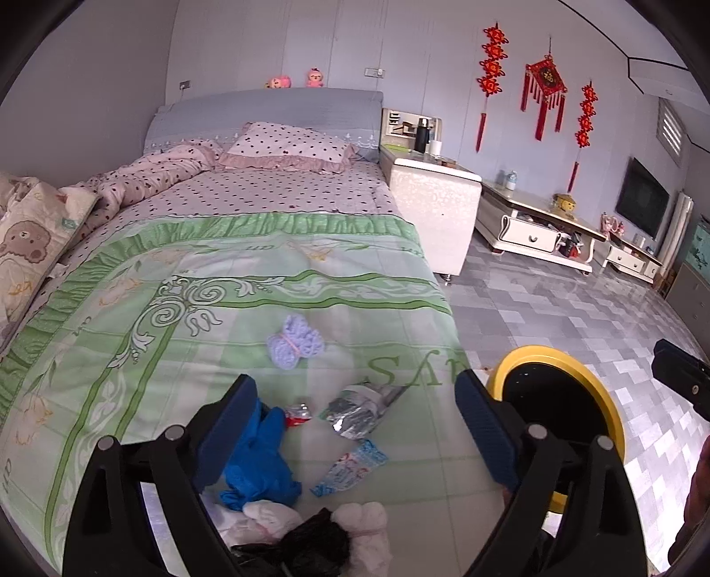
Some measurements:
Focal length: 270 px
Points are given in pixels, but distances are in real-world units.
Can you estimate how far the spot at (512, 159) is from the spot at (354, 238)? Around 2.34 metres.
which one closer to camera, the spot at (493, 247) or the spot at (354, 238)? The spot at (354, 238).
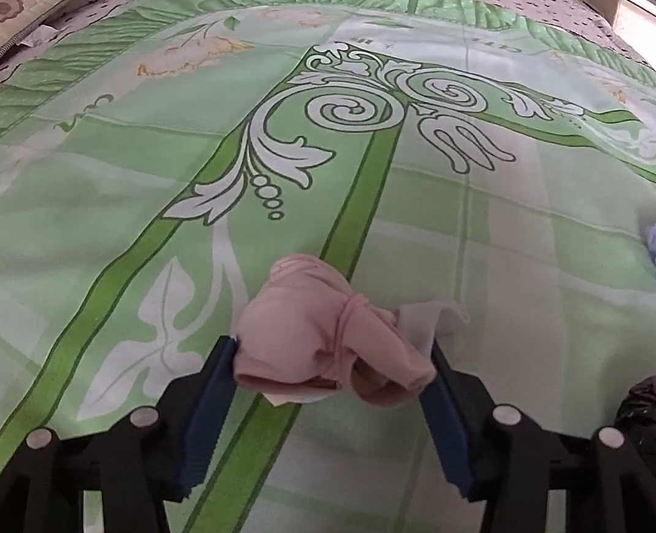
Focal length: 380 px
Can you estimate how far the spot at (78, 118) is from the spot at (258, 21)? Around 0.25 metres.
which one closer to camera, the spot at (258, 21) or the spot at (93, 197)? The spot at (93, 197).
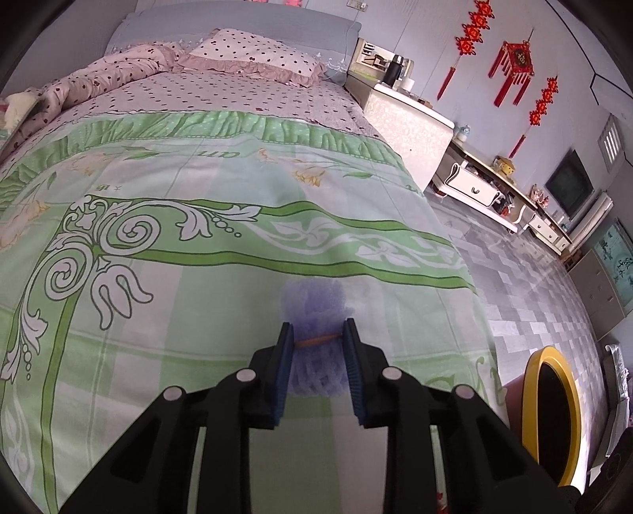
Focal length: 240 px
Can you estimate how far the spot at (154, 113) is from the spot at (477, 173)? Around 2.20 metres.
which one closer to camera, the spot at (154, 113) or the spot at (473, 173)? The spot at (154, 113).
